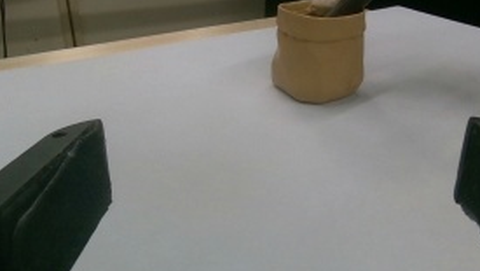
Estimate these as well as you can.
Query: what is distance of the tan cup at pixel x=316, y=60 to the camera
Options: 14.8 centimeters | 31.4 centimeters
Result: 31.4 centimeters
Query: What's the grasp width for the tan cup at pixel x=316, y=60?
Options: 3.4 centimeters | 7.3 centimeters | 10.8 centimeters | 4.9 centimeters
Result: 7.3 centimeters
